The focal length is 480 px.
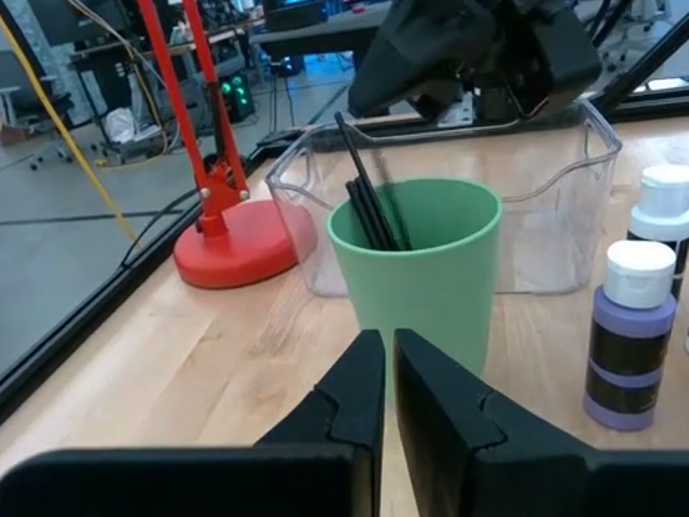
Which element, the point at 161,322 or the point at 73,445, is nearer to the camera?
the point at 73,445

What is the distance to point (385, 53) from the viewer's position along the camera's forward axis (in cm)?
26.0

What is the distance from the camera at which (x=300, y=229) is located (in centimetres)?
38.2

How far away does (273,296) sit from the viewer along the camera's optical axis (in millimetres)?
428

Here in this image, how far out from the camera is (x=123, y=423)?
327mm

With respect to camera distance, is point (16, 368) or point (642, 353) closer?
point (642, 353)

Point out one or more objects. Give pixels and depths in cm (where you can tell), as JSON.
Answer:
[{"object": "green cup", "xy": [416, 265], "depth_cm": 20.8}, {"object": "clear bin", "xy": [534, 200]}]

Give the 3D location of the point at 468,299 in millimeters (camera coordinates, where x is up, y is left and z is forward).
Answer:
(-19, -58, 225)

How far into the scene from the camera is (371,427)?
0.209 ft

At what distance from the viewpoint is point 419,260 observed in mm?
207

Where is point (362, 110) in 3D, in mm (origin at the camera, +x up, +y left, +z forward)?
(83, -10, 267)

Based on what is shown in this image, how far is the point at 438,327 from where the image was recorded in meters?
0.23

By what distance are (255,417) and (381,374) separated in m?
0.25

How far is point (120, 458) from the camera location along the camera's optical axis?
1.38 inches

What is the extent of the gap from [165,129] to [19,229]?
158.4 centimetres

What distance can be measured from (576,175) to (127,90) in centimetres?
489.1

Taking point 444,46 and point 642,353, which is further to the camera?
point 444,46

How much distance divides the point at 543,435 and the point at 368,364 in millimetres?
32
